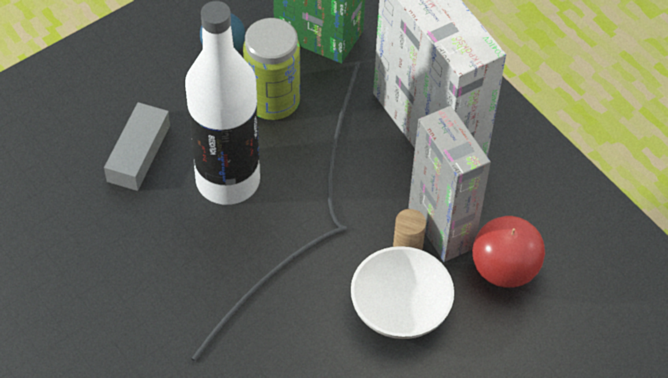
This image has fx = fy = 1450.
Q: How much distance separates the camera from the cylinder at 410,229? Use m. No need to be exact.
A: 1.6
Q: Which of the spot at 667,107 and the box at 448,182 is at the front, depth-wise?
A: box at 448,182
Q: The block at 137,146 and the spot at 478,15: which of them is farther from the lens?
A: spot at 478,15
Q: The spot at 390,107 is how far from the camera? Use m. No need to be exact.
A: 1.8
